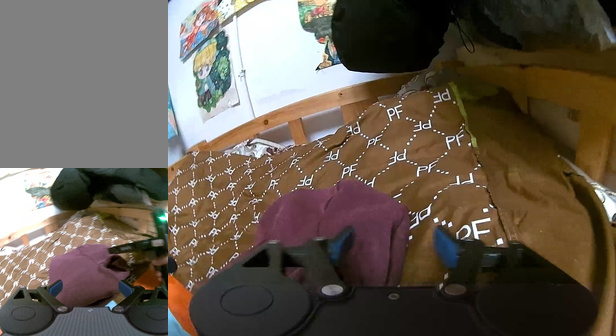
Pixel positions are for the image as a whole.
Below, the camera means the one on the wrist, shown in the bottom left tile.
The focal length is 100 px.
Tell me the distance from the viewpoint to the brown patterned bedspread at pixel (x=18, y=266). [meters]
around 0.399 meters

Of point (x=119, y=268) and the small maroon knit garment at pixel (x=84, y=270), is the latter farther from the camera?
yep

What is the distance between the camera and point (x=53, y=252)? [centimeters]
around 45.0 centimeters

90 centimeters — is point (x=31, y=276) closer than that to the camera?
yep

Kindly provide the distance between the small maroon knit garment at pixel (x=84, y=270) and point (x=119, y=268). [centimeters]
around 11.1 centimeters

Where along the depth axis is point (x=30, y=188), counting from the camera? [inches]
around 20.3 inches

